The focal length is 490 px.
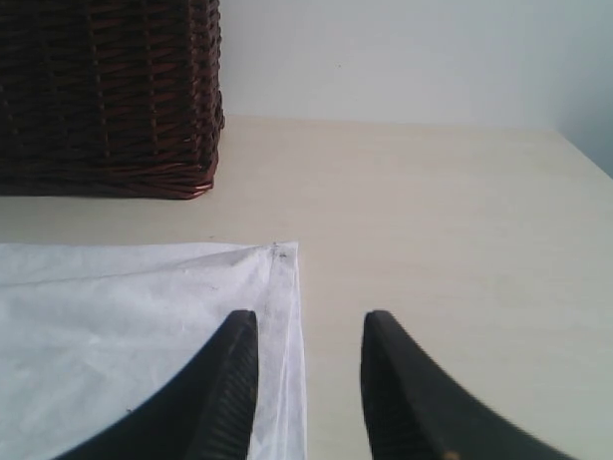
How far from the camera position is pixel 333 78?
66.8 cm

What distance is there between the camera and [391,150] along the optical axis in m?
0.639

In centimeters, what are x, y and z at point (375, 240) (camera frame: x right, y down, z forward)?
(6.6, 1.0, 46.9)

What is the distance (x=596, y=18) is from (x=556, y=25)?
0.049m

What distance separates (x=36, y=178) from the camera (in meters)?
0.488

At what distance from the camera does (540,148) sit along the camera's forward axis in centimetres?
67.9

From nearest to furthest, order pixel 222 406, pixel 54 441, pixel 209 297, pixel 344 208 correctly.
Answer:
pixel 222 406 → pixel 54 441 → pixel 209 297 → pixel 344 208

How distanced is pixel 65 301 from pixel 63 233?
9.6cm

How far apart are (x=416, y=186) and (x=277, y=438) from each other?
13.72 inches

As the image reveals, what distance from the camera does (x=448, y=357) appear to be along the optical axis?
0.359 m

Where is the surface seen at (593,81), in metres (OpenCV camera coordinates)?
(0.392, -0.203, 0.668)

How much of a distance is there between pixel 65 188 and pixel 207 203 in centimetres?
14.1

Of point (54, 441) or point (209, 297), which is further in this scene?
point (209, 297)

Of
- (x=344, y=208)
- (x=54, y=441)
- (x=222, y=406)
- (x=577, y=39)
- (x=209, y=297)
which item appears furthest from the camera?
(x=577, y=39)

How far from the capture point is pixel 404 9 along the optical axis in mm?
613

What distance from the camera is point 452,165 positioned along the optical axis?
2.015ft

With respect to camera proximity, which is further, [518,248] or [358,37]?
[358,37]

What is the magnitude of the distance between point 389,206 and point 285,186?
4.56 inches

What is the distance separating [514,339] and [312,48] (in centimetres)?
44.4

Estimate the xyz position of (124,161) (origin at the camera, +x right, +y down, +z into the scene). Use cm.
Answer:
(-18.0, -6.8, 48.5)

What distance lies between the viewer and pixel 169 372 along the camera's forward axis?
33.0 centimetres

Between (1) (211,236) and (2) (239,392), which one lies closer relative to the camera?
(2) (239,392)

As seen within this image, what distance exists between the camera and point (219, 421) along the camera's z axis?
0.077 m
